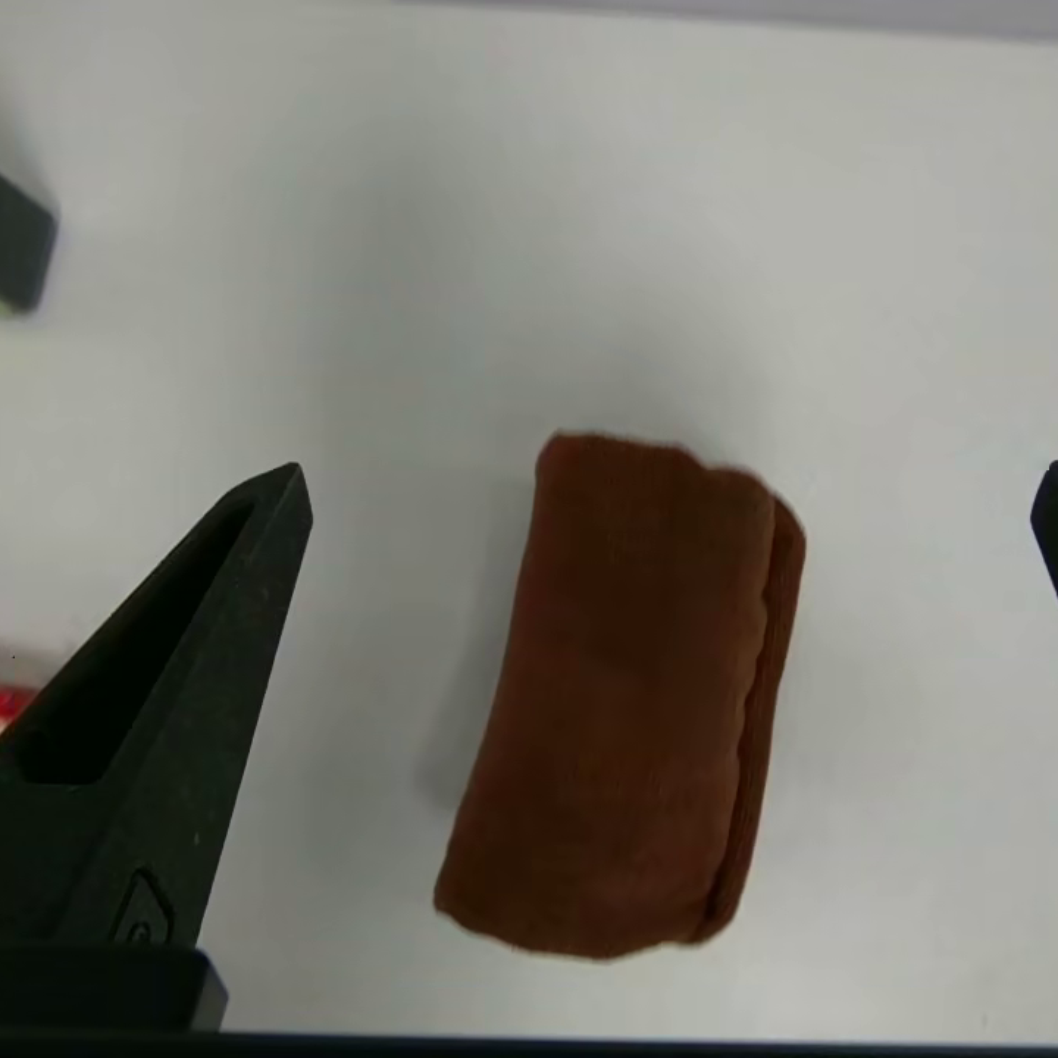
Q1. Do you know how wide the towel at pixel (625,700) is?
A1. roughly 0.074 m

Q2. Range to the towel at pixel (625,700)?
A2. roughly 0.226 m

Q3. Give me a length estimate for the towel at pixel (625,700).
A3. roughly 0.125 m

